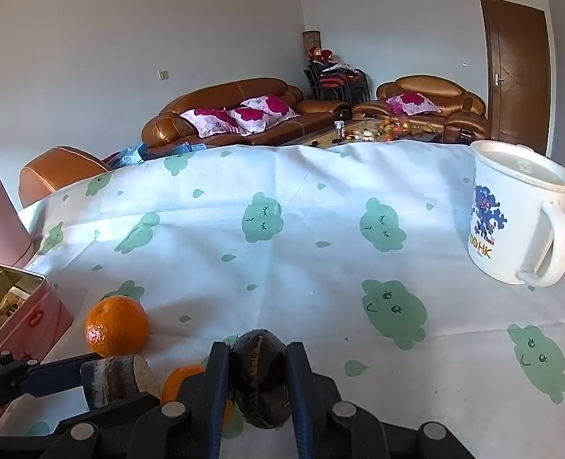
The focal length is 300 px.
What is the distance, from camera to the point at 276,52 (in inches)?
139.78

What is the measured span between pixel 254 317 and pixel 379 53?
14.220 feet

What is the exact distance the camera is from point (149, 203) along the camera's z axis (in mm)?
350

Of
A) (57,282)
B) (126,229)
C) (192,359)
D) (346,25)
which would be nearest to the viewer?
(192,359)

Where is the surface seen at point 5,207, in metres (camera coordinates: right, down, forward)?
(-0.390, -0.051, 0.296)

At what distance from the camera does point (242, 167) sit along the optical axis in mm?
341

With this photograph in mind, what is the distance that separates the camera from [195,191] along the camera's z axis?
1.133 ft

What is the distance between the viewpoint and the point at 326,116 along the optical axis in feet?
9.915

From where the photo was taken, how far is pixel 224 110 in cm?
257.2

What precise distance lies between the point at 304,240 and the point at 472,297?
15.8 centimetres

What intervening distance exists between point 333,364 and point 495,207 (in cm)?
16.5

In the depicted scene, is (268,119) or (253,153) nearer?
(253,153)

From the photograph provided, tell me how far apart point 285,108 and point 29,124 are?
241.0 centimetres

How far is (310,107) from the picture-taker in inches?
128.57

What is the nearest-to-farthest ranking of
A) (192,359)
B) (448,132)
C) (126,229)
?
(192,359), (126,229), (448,132)

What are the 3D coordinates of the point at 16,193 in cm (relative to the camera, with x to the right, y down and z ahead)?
(-205.8, -38.1, 168.2)

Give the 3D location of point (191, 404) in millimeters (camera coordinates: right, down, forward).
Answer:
(-26, 51, 75)

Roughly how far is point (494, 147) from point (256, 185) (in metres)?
0.248

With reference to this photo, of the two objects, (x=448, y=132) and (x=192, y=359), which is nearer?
(x=192, y=359)

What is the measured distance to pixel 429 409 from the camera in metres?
0.125

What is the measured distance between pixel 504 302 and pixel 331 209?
18.9cm

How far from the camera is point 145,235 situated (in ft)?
1.047
